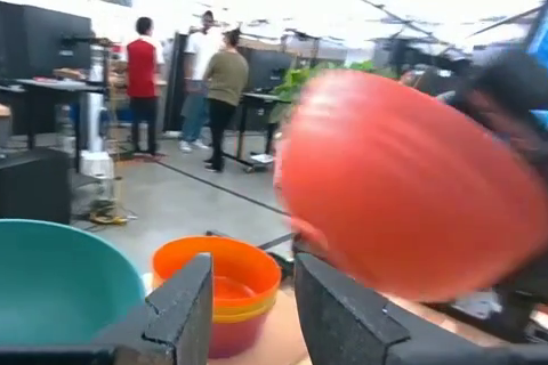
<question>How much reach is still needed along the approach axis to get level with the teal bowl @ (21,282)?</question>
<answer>13.7 cm</answer>
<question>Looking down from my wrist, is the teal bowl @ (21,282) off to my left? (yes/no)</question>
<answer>yes</answer>
